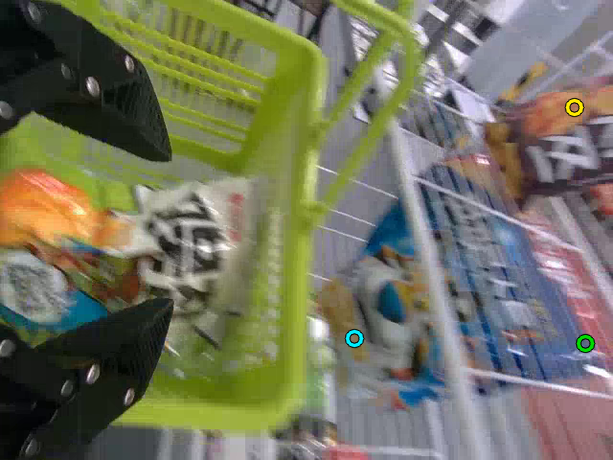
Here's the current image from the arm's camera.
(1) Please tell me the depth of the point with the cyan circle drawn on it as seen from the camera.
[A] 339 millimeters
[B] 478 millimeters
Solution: B
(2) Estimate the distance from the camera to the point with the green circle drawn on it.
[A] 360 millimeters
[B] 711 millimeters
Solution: A
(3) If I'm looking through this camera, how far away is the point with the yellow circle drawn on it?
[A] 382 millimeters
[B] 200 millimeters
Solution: A
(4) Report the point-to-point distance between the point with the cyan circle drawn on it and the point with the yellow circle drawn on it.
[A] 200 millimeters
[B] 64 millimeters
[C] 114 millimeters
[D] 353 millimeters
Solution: D
